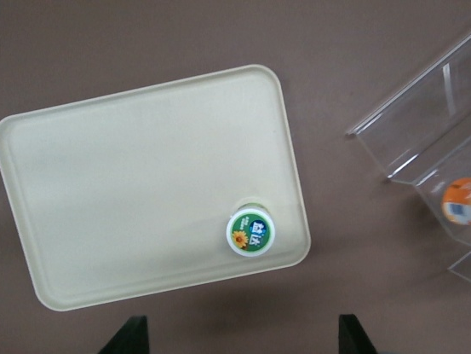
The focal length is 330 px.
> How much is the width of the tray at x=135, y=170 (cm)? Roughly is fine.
About 27 cm.
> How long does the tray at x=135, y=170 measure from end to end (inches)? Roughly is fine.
I'd say 15 in.
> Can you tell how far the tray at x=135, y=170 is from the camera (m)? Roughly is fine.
The tray at x=135, y=170 sits about 0.44 m away.
